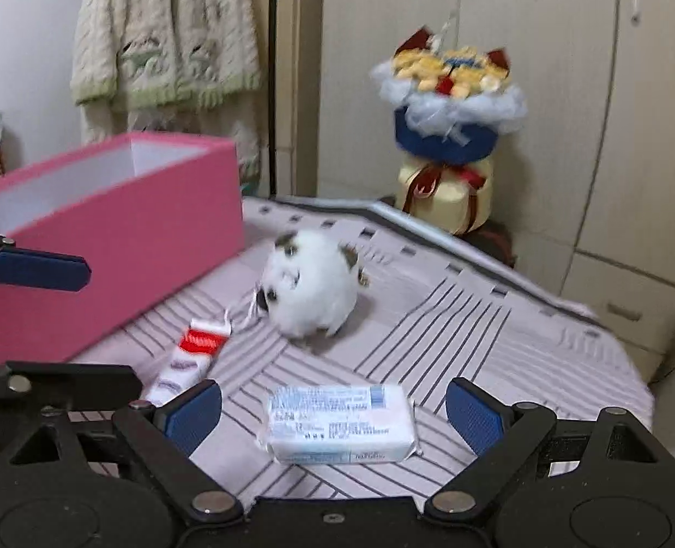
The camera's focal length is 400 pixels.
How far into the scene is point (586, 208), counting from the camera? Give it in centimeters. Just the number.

78.0

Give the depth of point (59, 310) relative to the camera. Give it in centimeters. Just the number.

24.0

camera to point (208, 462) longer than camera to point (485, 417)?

Yes.

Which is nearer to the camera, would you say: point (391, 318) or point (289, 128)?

point (391, 318)

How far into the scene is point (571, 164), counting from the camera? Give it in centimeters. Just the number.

76.1

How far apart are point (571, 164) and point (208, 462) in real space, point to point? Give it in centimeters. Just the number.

87.9

